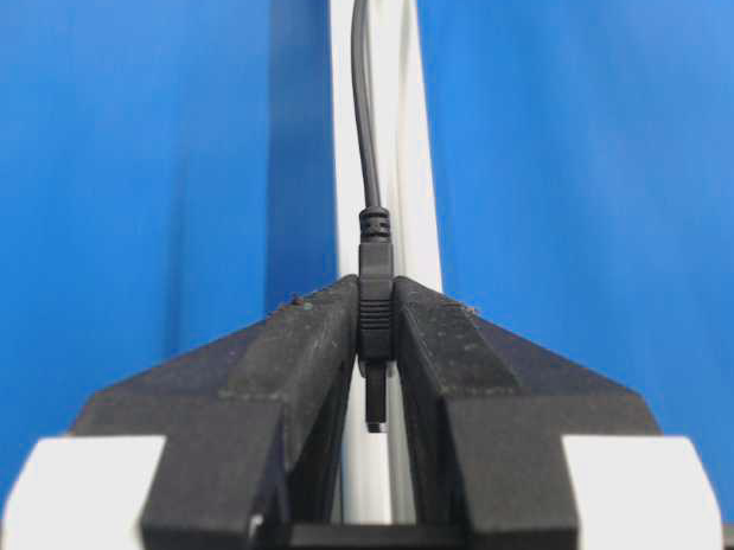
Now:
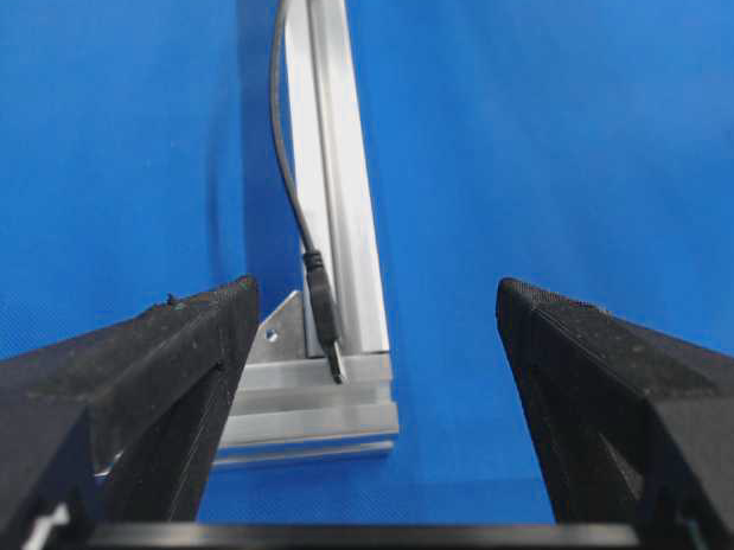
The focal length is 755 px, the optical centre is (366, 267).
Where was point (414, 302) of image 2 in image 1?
hidden
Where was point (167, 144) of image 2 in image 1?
[164, 189]
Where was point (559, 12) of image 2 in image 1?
[700, 13]
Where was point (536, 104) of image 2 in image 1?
[671, 146]
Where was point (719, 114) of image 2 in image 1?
out of view
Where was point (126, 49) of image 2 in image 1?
[118, 50]
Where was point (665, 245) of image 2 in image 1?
out of view
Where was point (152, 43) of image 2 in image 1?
[153, 43]
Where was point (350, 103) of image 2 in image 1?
[419, 148]
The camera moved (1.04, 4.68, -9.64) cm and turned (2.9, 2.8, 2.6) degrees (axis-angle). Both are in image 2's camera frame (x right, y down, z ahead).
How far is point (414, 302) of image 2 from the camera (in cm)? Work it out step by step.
In image 1: hidden, so can't triangulate
Depth by eye ≈ 31.6 cm
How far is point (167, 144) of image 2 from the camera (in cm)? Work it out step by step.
In image 1: (164, 189)
Lens distortion: small
Without the rotation = (164, 189) rotated by (-2.9, -2.8, -2.6) degrees = (122, 237)
Shift in y = 237 - 144 = 93 px
Pixels from centre = 237 - 267 = -30 px
Depth = (focal length * move down - pixels from centre * move ahead) / shift = (755 * 4.68 - (-30) * (-9.64)) / 93 = (3533.4 - 289.2) / 93 = 3244.2 / 93 = 34.9 cm
